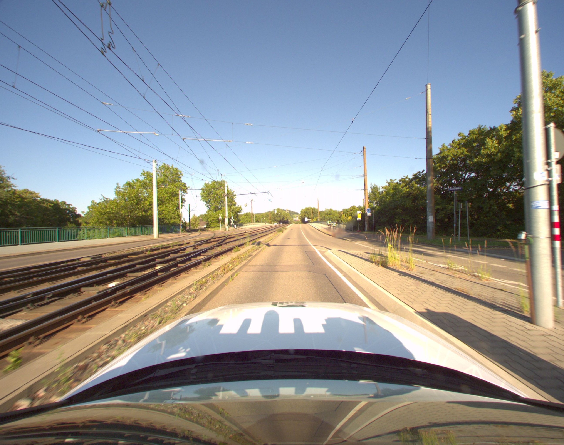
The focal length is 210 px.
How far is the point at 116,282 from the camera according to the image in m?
5.69

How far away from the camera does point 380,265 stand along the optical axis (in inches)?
258

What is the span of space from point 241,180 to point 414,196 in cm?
1903

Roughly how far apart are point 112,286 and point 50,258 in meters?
8.47

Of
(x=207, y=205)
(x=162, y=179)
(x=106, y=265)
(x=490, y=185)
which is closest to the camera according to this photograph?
(x=106, y=265)

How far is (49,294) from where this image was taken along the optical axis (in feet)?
15.0

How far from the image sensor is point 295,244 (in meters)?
15.5

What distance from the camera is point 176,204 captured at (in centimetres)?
4207

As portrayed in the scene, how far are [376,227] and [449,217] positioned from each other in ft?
25.0

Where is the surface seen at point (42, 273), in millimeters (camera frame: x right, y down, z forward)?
(-7156, 1519, 6192)

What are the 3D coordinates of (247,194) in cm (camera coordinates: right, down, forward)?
(-771, -535, 4208)

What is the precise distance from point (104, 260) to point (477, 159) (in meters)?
26.5

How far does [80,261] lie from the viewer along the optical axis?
353 inches

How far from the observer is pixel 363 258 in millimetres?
8090

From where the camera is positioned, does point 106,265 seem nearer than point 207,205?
Yes

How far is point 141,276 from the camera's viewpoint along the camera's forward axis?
6167mm

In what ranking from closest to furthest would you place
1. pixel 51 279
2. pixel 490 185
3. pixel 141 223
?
pixel 51 279, pixel 490 185, pixel 141 223

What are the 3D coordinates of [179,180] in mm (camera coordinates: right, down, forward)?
(-22688, -8632, 45084)

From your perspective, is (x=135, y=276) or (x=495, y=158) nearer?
(x=135, y=276)

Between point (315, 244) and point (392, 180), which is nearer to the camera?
point (315, 244)

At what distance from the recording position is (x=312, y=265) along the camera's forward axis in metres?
7.69

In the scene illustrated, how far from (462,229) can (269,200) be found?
28.7 m

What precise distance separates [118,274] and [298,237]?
18071mm
